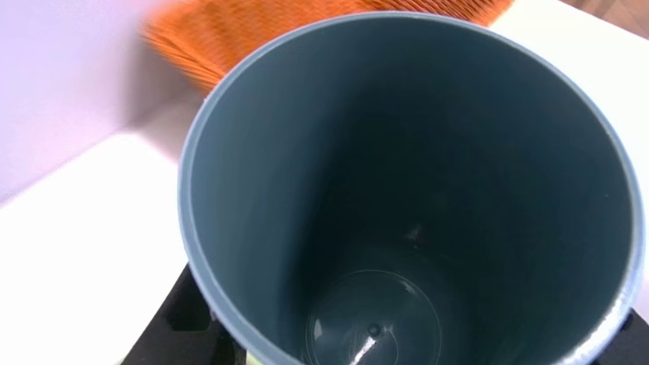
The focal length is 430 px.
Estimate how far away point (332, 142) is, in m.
0.124
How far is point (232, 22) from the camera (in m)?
0.368
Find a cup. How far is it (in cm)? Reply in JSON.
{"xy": [411, 219], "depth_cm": 15.3}
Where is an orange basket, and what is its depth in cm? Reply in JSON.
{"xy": [293, 15], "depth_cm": 41.5}
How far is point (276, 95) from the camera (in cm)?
10.0
